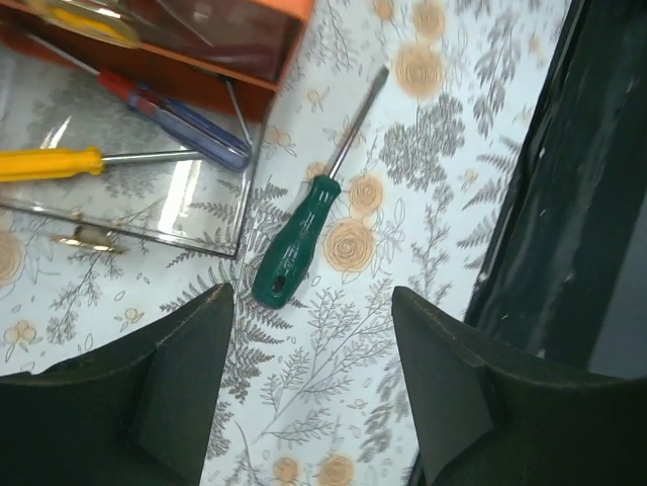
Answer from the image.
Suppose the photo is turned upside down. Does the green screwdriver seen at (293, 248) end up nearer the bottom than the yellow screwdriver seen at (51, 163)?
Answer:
no
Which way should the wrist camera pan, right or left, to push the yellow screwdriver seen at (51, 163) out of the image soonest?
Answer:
right
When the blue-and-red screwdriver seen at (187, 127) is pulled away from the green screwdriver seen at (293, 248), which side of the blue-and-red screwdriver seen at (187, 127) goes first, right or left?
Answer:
left
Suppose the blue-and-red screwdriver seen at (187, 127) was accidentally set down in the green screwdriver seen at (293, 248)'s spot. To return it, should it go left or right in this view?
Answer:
left
